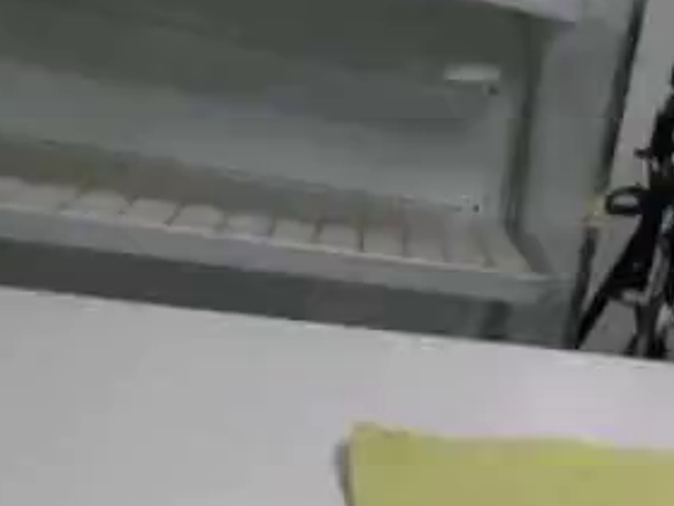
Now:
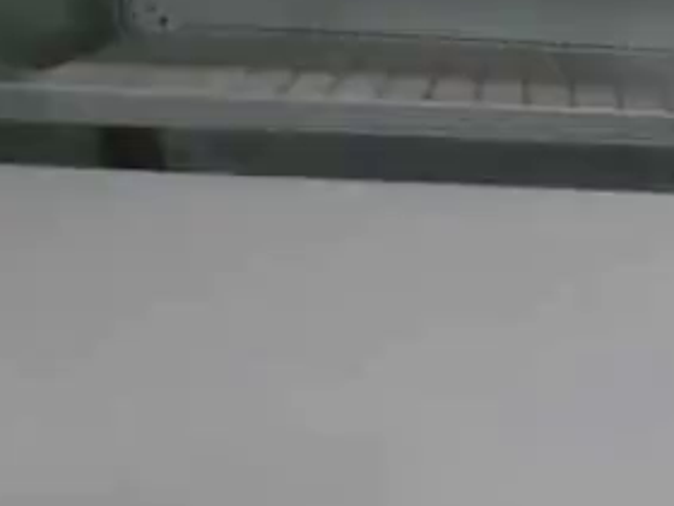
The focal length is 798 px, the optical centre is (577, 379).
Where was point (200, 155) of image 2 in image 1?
out of view
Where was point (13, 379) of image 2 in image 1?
out of view
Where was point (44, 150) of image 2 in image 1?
out of view
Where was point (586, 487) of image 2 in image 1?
out of view
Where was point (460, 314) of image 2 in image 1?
[212, 419]
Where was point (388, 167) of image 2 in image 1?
[171, 287]
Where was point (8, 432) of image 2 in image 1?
out of view
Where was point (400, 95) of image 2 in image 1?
[189, 222]
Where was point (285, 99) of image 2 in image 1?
[65, 214]
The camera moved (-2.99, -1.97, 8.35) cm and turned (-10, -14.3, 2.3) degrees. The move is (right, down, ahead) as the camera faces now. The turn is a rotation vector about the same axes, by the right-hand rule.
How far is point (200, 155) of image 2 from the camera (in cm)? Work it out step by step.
Match in image 1: out of view, so can't triangulate
Depth by eye: about 124.1 cm
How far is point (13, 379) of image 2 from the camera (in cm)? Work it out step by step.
Match in image 1: out of view, so can't triangulate
Depth by eye: about 29.5 cm
